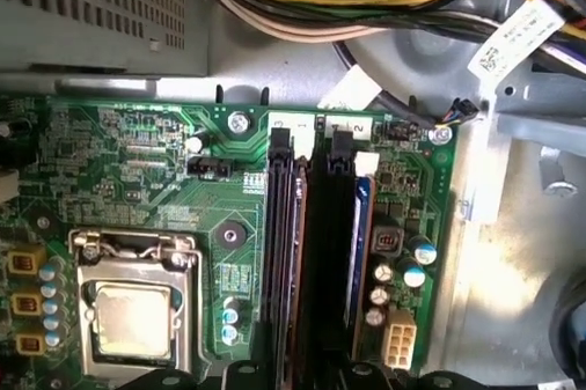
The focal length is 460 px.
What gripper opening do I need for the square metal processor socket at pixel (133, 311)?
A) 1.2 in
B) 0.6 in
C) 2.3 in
A
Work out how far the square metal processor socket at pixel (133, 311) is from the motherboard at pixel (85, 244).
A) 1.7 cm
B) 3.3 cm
B
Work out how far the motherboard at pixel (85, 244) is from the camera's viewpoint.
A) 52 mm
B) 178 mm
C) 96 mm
B
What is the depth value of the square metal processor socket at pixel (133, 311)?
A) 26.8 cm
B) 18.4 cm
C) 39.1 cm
B
